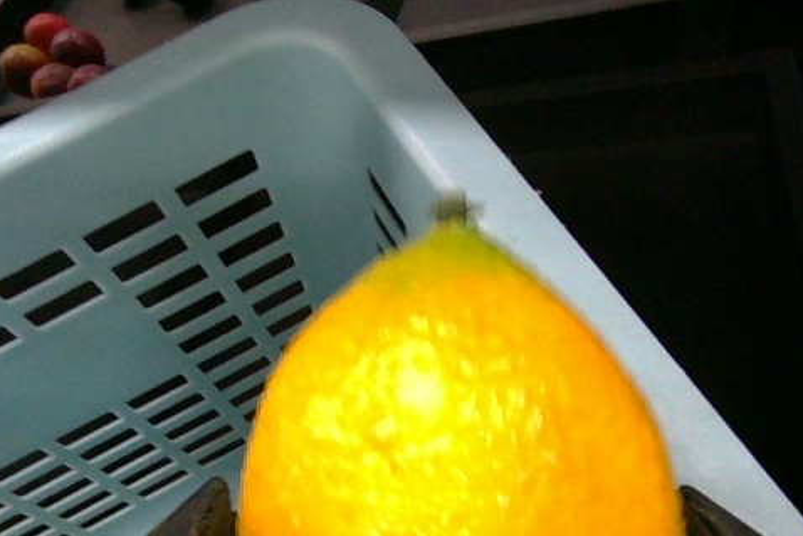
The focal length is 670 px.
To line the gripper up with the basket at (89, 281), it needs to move 4.2 inches to the left.
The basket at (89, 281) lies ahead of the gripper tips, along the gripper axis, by 4.9 inches.
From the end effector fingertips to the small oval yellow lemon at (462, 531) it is 1.2 inches.
